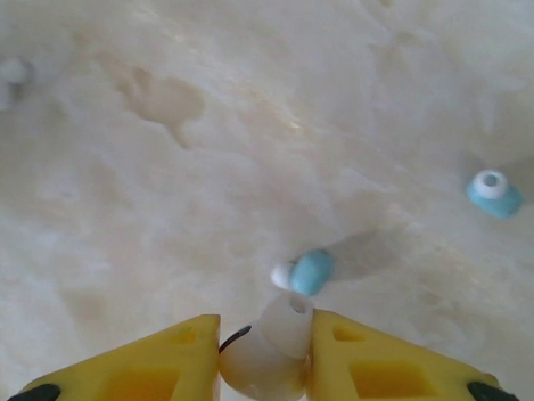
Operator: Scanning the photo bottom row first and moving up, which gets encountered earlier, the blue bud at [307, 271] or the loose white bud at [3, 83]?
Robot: the blue bud
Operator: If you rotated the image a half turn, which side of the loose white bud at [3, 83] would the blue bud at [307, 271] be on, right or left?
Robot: left
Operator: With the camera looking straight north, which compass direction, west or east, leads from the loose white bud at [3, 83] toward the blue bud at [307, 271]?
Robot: east
